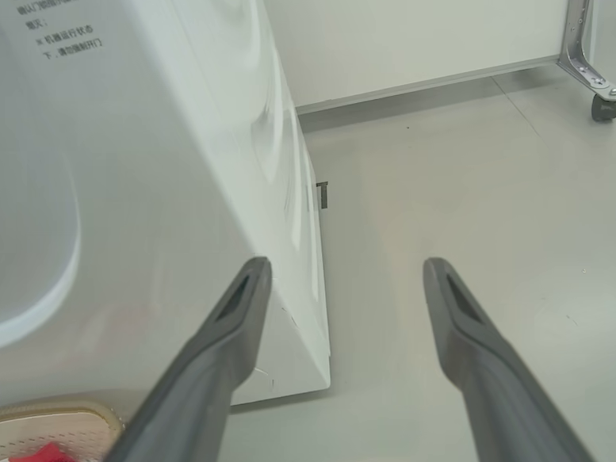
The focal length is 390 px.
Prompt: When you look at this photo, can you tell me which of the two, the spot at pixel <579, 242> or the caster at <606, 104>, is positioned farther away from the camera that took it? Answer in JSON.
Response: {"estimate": "caster at <606, 104>"}

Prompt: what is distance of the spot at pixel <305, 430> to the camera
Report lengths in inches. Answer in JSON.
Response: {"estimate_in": 17.0}

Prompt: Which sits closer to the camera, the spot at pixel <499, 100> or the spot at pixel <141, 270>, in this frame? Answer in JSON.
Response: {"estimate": "spot at pixel <141, 270>"}

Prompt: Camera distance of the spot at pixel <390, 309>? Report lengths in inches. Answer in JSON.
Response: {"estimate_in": 20.3}

